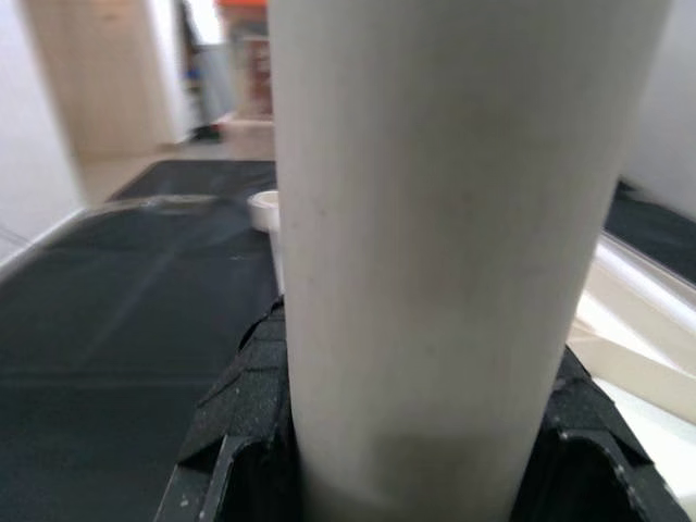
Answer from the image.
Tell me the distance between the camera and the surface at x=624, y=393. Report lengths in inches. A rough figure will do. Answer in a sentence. The surface at x=624, y=393 lies at roughly 11 inches from the camera.
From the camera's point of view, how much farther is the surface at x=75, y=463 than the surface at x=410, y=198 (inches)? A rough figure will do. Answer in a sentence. Relative to the surface at x=410, y=198, the surface at x=75, y=463 is further back by 7 inches.
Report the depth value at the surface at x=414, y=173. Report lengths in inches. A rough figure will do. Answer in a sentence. The camera sees the surface at x=414, y=173 at a depth of 2 inches.
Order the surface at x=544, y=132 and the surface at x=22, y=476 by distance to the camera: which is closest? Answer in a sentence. Between the surface at x=544, y=132 and the surface at x=22, y=476, the one closer to the camera is the surface at x=544, y=132.
